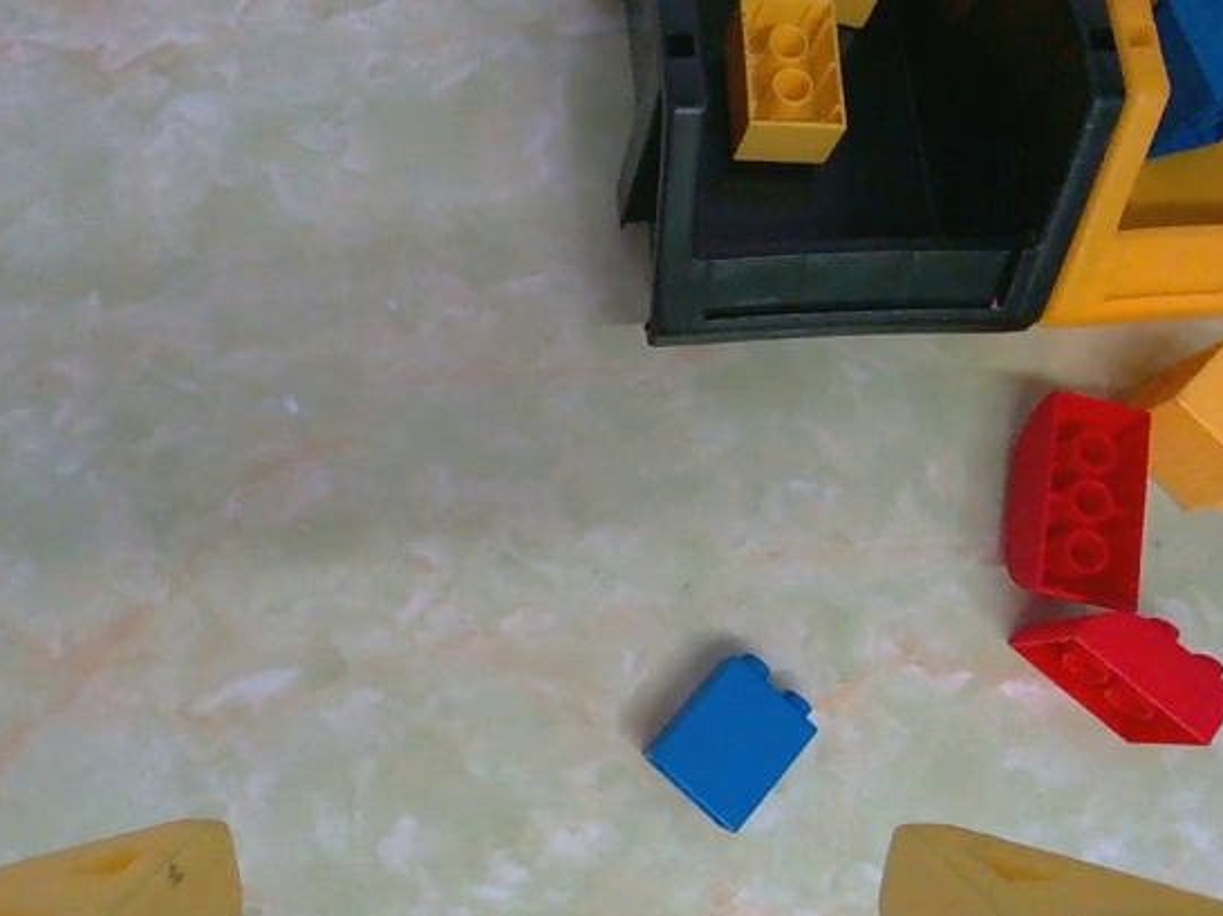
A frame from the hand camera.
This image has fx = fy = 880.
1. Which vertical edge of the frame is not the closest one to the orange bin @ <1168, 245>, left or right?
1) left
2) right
1
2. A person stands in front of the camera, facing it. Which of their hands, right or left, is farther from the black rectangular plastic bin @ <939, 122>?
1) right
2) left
1
